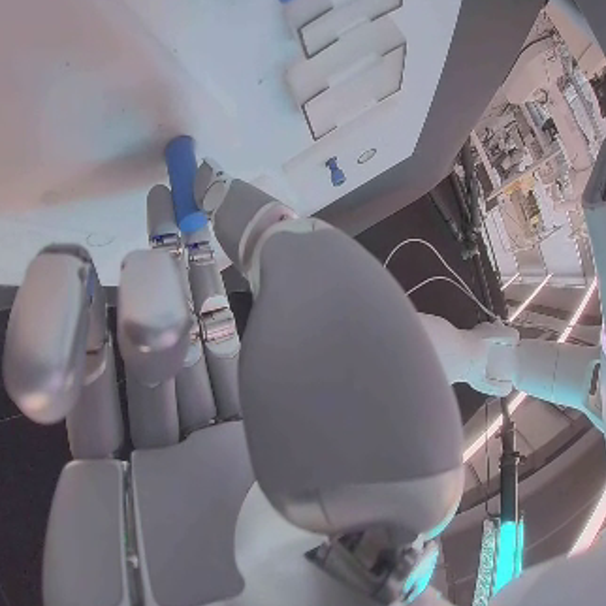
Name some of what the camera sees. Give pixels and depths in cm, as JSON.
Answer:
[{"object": "small blue peg", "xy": [181, 185], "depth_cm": 11.0}, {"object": "board", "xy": [64, 44], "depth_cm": 4.4}]

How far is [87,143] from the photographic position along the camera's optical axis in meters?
0.09

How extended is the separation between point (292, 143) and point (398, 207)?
0.58 m

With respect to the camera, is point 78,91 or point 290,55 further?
point 290,55

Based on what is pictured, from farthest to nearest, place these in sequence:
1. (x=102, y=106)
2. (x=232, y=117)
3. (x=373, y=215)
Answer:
(x=373, y=215), (x=232, y=117), (x=102, y=106)

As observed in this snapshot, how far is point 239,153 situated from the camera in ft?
0.53

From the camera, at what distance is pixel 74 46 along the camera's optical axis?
0.154 feet

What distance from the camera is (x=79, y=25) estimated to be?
0.04 metres

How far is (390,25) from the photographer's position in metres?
0.10

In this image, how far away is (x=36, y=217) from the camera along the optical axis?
0.10m

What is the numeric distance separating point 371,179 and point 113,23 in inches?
13.85

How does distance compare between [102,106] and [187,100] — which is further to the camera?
[187,100]

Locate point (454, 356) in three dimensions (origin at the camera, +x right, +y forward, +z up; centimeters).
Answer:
(26.6, 40.8, -7.9)

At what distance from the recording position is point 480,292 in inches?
27.36

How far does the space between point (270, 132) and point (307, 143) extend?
0.04 meters

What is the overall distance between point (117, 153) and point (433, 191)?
2.721 feet

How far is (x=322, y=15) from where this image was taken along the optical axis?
0.08m

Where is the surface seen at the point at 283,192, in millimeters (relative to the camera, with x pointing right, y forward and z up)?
(-19, 243, 88)
